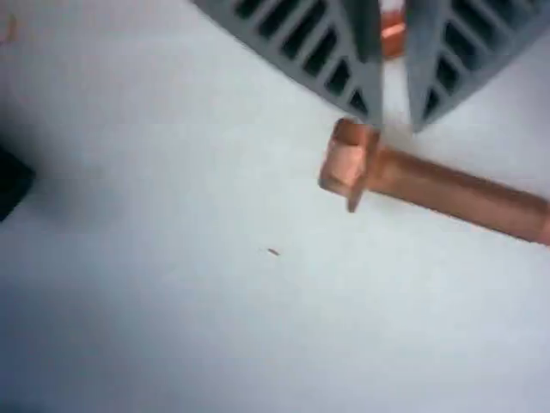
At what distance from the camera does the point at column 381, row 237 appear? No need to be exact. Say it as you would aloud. twenty-one centimetres
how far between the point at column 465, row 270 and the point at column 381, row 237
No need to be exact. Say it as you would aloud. five centimetres
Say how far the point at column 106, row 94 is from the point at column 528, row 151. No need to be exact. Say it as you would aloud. twenty-four centimetres
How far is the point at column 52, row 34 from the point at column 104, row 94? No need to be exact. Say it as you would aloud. four centimetres
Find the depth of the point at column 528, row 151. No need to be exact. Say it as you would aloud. twenty-three centimetres
